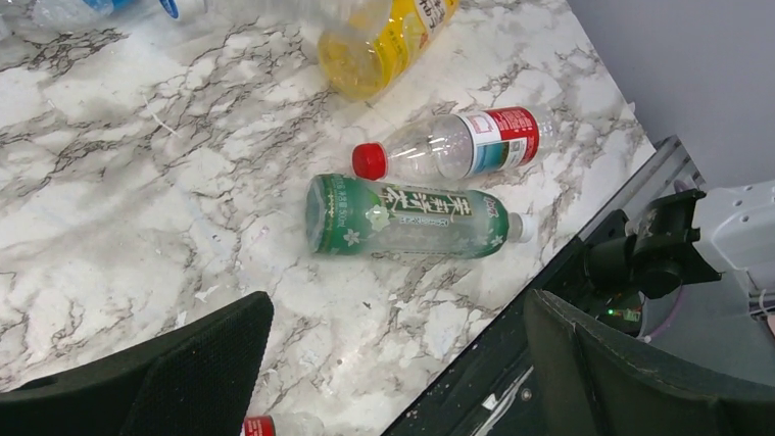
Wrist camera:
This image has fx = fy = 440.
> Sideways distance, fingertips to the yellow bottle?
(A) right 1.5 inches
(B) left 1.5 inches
B
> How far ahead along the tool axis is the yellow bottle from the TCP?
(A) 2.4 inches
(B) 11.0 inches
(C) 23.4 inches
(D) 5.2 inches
B
